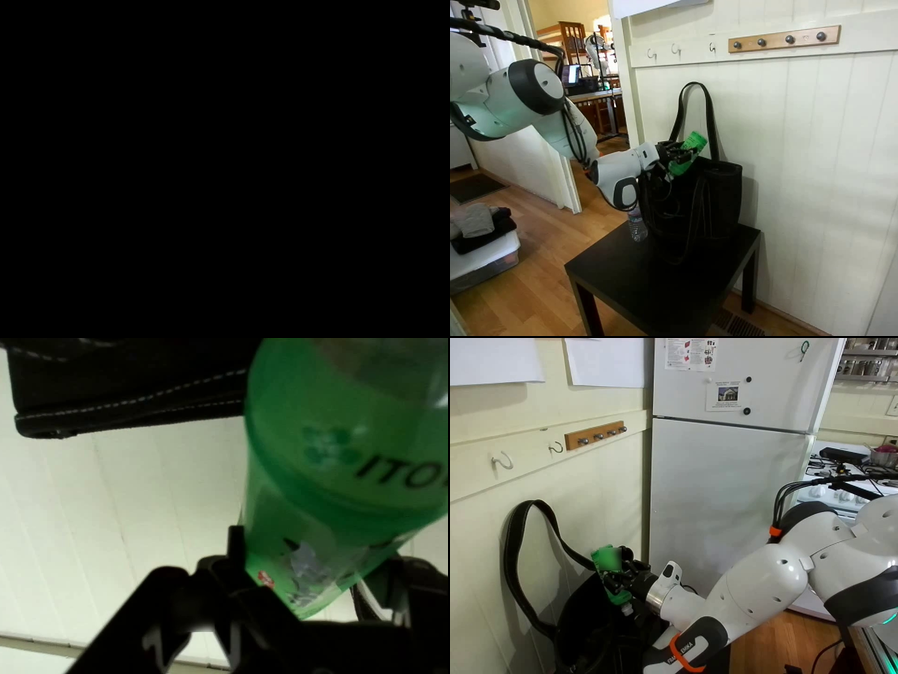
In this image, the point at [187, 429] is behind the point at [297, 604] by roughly 0.229 metres.
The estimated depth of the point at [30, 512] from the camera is 0.491 metres.
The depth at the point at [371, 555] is 0.096 metres.
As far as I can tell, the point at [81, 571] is 0.503 metres from the camera.
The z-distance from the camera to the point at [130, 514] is 0.437 metres.
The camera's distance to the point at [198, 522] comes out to 0.409 metres.
